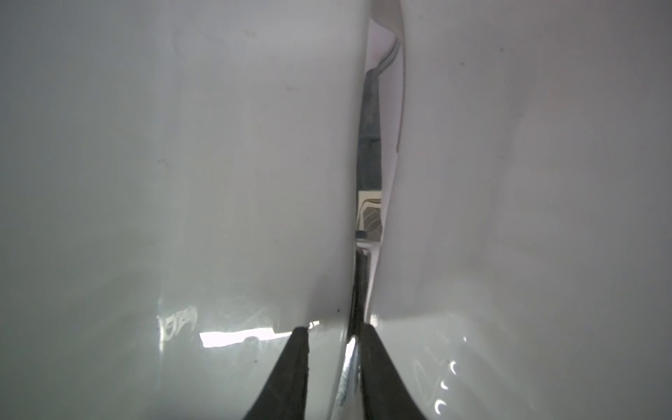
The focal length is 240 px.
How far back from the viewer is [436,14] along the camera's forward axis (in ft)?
0.274

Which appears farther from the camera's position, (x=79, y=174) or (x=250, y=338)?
(x=250, y=338)

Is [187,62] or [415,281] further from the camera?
[415,281]

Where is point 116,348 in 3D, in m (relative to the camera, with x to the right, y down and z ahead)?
(-0.089, 0.056, 0.097)

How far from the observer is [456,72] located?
8.8 centimetres

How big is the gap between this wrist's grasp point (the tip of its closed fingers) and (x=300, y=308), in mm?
17

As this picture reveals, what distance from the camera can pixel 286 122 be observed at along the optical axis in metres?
0.086

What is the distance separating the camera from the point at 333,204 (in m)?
0.095

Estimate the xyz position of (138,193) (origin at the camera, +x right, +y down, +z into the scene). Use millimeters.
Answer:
(-70, -3, 85)

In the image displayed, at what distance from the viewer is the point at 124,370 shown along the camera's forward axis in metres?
0.100

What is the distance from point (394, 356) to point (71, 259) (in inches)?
5.41

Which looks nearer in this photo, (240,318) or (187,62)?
(187,62)

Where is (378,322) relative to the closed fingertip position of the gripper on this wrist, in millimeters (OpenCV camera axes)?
(22, 0, 13)

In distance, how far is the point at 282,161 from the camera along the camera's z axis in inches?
3.49

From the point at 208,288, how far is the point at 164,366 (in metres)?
0.041

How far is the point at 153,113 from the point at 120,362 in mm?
97

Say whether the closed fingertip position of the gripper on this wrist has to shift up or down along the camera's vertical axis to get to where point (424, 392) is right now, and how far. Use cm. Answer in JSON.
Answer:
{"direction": "down", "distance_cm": 3.8}

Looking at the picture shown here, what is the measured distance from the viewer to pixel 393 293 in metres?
0.105

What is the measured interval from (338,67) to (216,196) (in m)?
0.063

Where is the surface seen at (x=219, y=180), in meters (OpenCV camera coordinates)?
(-0.042, -0.008, 0.087)

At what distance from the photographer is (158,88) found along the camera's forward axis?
3.14 inches

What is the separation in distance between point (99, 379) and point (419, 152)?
15.9 centimetres

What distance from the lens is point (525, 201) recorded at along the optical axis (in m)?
0.100

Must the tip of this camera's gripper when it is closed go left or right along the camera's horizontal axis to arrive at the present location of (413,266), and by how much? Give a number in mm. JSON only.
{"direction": "right", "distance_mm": 37}

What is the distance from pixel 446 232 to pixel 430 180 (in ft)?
0.076
